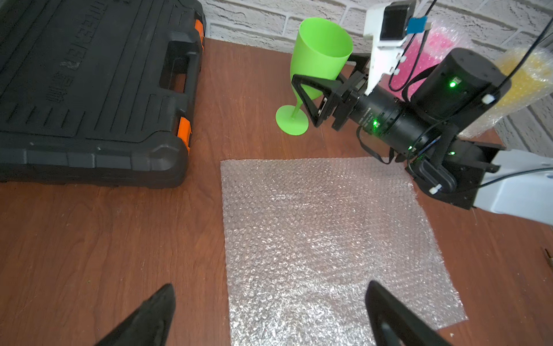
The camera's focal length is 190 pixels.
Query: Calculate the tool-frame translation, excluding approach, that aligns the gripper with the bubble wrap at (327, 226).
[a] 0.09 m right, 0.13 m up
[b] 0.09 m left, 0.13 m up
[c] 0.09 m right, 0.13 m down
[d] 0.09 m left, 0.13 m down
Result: [c]
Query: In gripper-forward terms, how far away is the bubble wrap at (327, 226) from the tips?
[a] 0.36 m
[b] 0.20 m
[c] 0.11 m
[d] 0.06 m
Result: [b]
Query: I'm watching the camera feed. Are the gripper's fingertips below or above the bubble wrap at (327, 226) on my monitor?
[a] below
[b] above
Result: [a]
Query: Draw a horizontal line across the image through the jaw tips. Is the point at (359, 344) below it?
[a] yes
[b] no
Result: [a]
